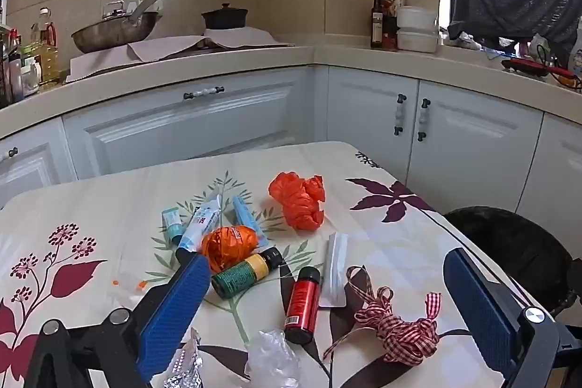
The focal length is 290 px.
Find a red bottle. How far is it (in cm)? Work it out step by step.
Pixel: (303, 303)
Endpoints: (288, 303), (318, 308)
Span in pixels = √((318 - 288)² + (308 - 303)²) = 30 px
Real span ≈ 2.3 cm
Depth = focal length · real span / span in pixels = 290 · 2.3 / 30 = 22.2 cm
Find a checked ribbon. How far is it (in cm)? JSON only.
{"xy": [397, 329], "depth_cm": 18.3}
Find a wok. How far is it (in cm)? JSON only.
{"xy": [115, 30], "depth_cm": 59.8}
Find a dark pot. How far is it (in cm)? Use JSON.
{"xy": [225, 16], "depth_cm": 90.6}
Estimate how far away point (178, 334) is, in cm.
7.3
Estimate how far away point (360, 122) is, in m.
0.900
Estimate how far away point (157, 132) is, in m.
0.652
